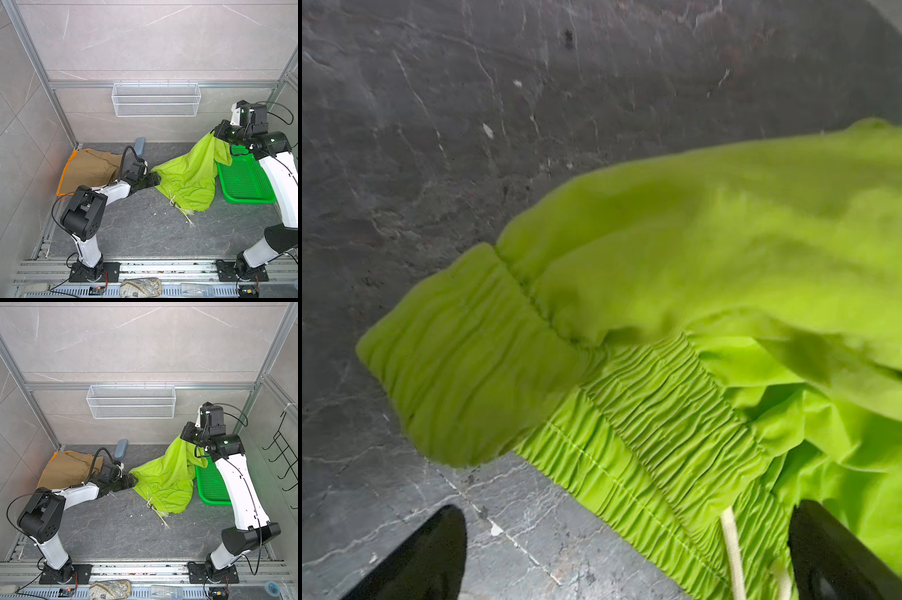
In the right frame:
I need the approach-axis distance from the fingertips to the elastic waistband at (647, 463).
57 mm
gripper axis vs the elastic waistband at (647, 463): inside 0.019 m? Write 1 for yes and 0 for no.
0
